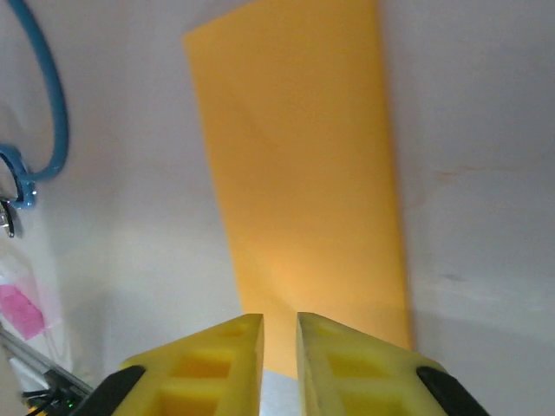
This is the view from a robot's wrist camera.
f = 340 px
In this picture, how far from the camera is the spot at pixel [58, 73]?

around 9.5 in

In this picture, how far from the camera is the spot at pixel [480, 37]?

around 4.1 in

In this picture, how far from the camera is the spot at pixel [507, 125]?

around 4.2 in

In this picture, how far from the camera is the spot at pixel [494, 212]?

around 4.6 in

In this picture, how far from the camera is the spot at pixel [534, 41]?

around 3.8 in

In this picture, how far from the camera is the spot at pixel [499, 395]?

around 5.3 in

